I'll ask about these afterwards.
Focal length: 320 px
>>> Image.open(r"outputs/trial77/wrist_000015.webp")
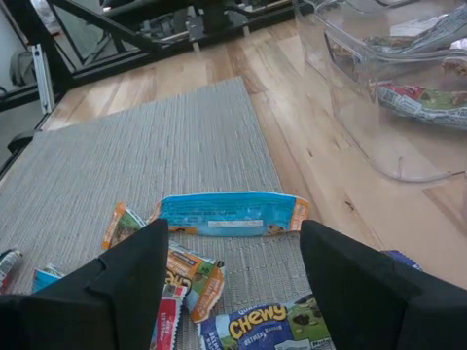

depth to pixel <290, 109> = 0.394 meters
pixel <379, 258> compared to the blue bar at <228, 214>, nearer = Pixel <379, 258>
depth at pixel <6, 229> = 0.326 meters
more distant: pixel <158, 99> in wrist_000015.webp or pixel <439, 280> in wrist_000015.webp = Pixel <158, 99> in wrist_000015.webp
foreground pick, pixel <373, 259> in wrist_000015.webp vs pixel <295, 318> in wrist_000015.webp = Pixel <373, 259> in wrist_000015.webp
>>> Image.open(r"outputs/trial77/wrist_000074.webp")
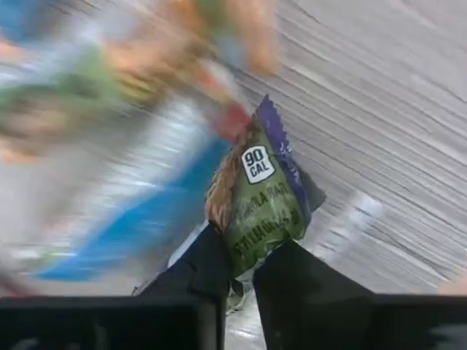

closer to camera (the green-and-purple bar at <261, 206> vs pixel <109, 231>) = The green-and-purple bar at <261, 206>
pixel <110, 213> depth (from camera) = 0.128 meters
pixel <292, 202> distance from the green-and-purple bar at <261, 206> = 0.009 meters
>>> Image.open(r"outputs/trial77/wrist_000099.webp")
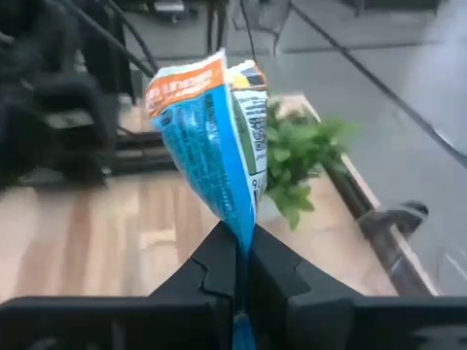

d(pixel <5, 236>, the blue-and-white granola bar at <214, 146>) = 0.394 meters
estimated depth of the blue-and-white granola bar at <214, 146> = 0.088 meters
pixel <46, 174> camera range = 0.398 meters
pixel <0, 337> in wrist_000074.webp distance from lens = 0.034 meters
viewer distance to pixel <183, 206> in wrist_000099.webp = 0.411 meters
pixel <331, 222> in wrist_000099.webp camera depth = 0.404 meters
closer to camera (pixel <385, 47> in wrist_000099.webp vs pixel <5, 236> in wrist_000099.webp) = Pixel <5, 236> in wrist_000099.webp
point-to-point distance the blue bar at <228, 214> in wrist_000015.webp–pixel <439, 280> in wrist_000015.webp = 0.196 meters
